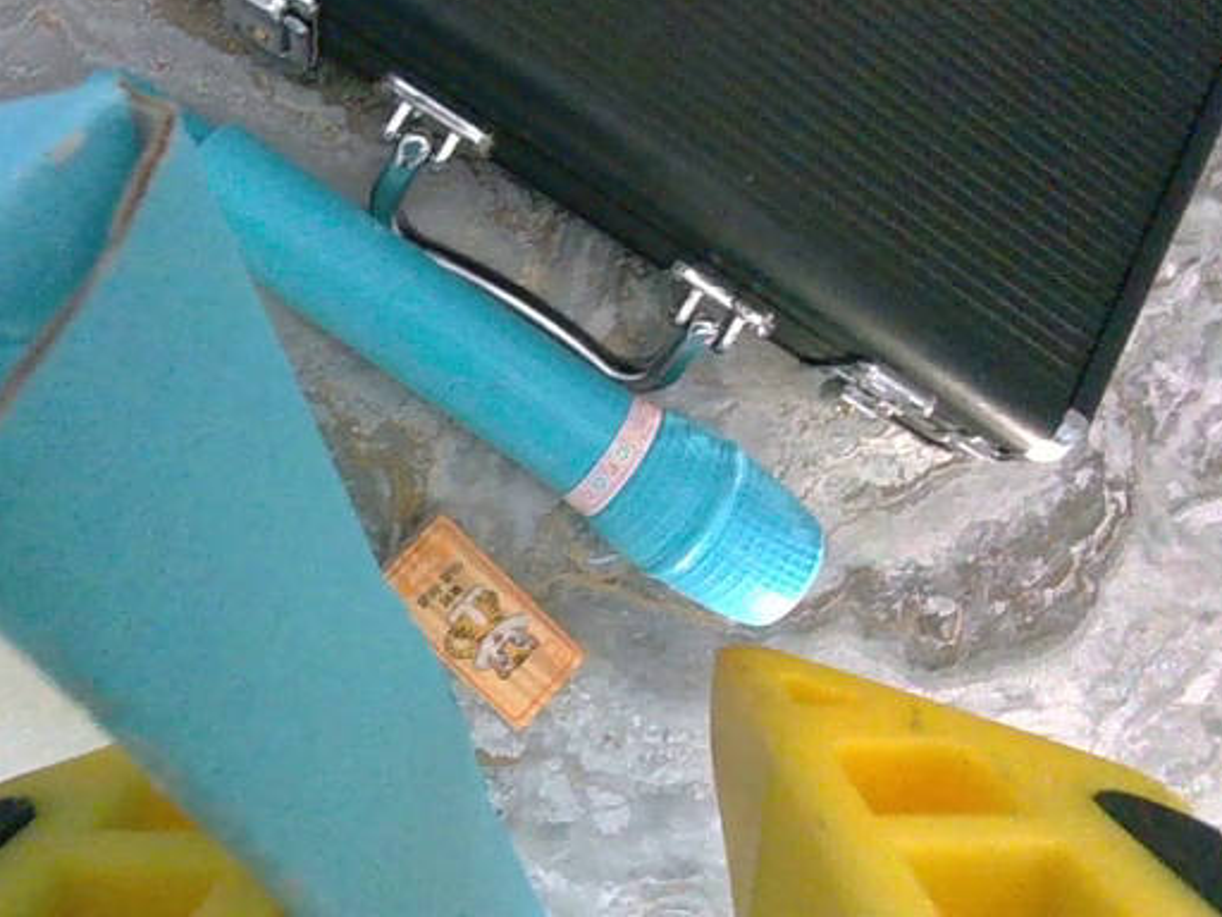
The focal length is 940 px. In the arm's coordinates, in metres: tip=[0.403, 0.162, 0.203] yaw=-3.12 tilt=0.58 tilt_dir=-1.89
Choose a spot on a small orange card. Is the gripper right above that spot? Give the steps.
Small orange card: at (483, 622)
Where the gripper would land: (432, 533)
Offset right in the picture ≈ 0.013 m
Offset up in the picture ≈ -0.025 m
Picture right, in the arm's axes = (cos(yaw), sin(yaw)) = (cos(-3.12), sin(-3.12)) = (-1.000, -0.022)
Picture up, in the arm's axes = (-sin(yaw), cos(yaw)) = (0.022, -1.000)
Move = offset right × picture right + offset up × picture up = 0.013 × (-1.000, -0.022) + (-0.025) × (0.022, -1.000) = (-0.014, 0.025) m
Goal = tip + move = (0.403, 0.162) + (-0.014, 0.025) = (0.389, 0.187) m
Length of the move = √((-0.014)² + 0.025²) = 0.029 m
Lined up (within 0.02 m)? 0.029 ≥ 0.02, so no
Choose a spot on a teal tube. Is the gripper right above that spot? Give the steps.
Teal tube: at (504, 380)
Where the gripper would land: (432, 533)
Offset right in the picture ≈ 0.017 m
Offset up in the picture ≈ 0.042 m
Picture right, in the arm's axes = (cos(yaw), sin(yaw)) = (cos(-3.12), sin(-3.12)) = (-1.000, -0.022)
Picture up, in the arm's axes = (-sin(yaw), cos(yaw)) = (0.022, -1.000)
Move = offset right × picture right + offset up × picture up = 0.017 × (-1.000, -0.022) + 0.042 × (0.022, -1.000) = (-0.016, -0.042) m
Goal = tip + move = (0.403, 0.162) + (-0.016, -0.042) = (0.387, 0.120) m
Length of the move = √((-0.016)² + (-0.042)²) = 0.045 m
Lined up (within 0.02 m)? 0.045 ≥ 0.02, so no
